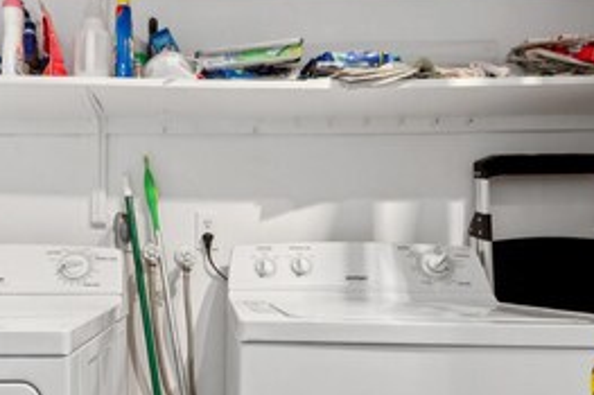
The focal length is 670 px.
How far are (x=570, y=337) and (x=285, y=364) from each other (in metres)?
0.48

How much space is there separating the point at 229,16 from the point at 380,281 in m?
0.94

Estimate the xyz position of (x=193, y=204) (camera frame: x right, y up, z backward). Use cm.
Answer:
(-33, -2, -207)

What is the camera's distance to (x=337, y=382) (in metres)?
1.13

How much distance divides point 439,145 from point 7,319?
1447 mm

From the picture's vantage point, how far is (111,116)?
6.68ft

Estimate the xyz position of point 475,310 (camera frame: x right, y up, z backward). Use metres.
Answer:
(0.41, -0.28, -1.68)

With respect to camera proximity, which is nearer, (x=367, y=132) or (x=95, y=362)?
(x=95, y=362)

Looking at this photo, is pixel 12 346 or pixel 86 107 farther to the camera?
pixel 86 107

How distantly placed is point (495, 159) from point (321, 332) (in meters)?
1.20

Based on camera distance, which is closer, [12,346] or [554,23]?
[12,346]

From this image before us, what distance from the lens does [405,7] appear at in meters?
2.24

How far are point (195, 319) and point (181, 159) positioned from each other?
1.66 feet

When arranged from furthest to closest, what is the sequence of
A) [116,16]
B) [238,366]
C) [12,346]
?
[116,16] > [238,366] > [12,346]

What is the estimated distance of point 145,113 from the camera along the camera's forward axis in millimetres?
2034

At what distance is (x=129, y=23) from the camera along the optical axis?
185 centimetres

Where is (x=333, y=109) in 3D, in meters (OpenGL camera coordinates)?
(0.09, 0.25, -2.05)

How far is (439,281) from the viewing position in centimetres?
199

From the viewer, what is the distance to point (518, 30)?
2.29m

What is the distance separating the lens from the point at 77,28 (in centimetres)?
208

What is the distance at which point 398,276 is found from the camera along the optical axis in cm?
198

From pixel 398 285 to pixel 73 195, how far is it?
40.1 inches

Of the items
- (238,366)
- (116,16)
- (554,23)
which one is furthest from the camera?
(554,23)
